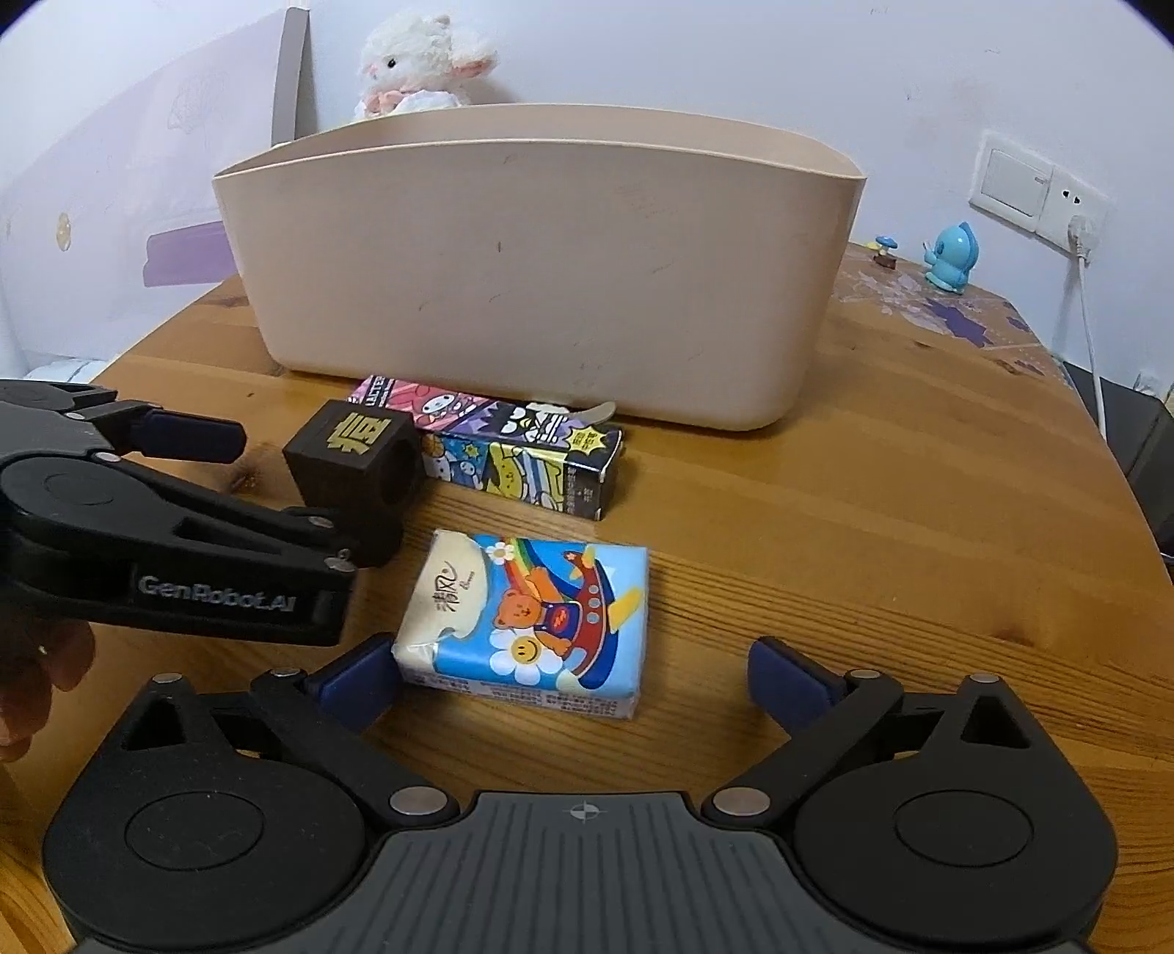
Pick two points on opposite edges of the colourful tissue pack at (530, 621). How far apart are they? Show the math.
Real span ≈ 6.4 cm
Edge pixels: (407, 608), (645, 634)
Apparent span = √((645 - 407)² + (634 - 608)²) = 239 px
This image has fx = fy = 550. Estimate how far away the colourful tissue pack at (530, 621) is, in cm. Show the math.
Distance from the camera = focal length × real span / apparent span = 550 × 6.4 / 239 = 14.7 cm
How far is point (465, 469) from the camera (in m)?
0.20
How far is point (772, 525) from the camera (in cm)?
19.9
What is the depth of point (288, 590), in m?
0.10
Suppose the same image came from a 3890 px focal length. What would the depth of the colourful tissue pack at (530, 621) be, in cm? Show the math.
Distance from the camera = focal length × real span / apparent span = 3890 × 6.4 / 239 = 104.2 cm
